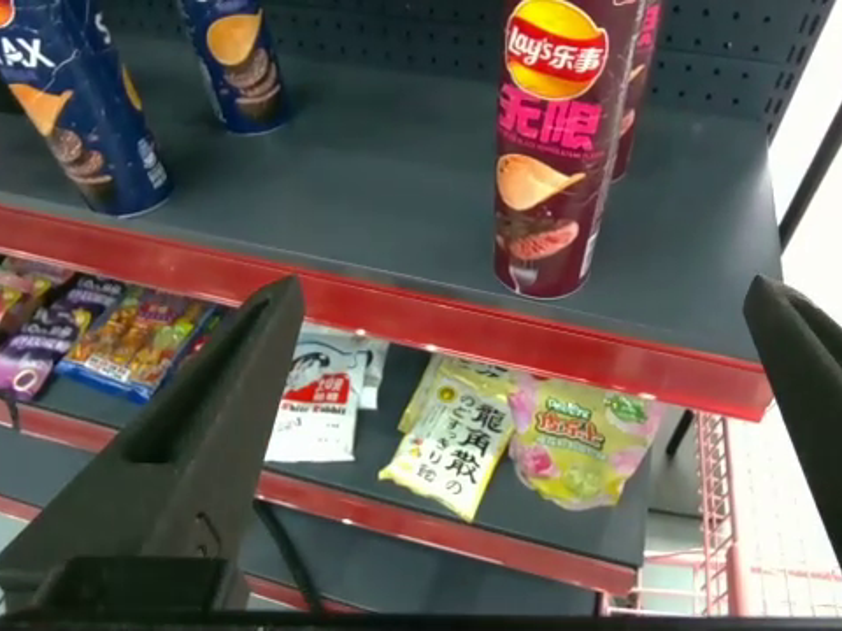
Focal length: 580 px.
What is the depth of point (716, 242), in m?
0.416
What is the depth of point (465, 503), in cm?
70.9
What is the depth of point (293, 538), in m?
1.081
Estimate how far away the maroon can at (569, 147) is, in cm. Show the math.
True size ≈ 6.6 cm
Endpoints: (497, 142), (621, 152)
Size in pixels = √((621 − 497)² + (152 − 142)²) = 124 px
Depth = focal length × true size ÷ size in pixels = 580 × 6.6 ÷ 124 = 30.9 cm
